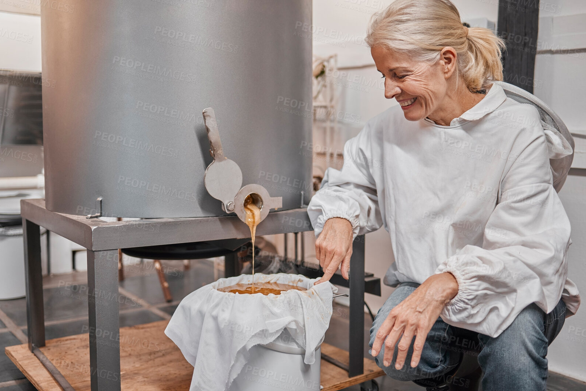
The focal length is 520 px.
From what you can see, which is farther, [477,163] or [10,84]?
[10,84]

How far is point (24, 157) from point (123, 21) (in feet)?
8.65

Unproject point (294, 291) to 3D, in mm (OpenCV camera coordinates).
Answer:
(5, 238, 1308)

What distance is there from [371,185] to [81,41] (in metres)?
0.92

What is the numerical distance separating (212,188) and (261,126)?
252 mm

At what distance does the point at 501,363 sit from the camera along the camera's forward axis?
3.92 ft

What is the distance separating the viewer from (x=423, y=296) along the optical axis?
108 cm

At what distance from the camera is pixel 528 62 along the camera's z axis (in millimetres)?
1853

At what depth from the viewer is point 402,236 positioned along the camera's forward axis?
149 centimetres

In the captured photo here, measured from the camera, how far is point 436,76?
4.32ft

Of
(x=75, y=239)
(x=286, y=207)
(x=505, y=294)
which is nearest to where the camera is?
(x=505, y=294)

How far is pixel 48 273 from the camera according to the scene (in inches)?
140

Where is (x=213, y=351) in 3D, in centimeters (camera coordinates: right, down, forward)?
(-19, 38, 129)

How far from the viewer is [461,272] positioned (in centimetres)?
112

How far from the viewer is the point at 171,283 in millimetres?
3392

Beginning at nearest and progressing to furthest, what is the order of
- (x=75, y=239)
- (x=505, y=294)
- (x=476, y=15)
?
(x=505, y=294), (x=75, y=239), (x=476, y=15)

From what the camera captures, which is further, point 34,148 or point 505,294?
point 34,148

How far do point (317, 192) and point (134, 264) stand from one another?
2666 mm

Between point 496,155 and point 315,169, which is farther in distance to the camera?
point 315,169

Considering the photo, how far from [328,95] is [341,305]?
117 cm

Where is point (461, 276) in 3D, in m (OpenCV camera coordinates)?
(0.36, 0.17, 1.12)

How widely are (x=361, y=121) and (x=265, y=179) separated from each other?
50.3 inches

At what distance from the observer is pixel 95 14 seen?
138 centimetres
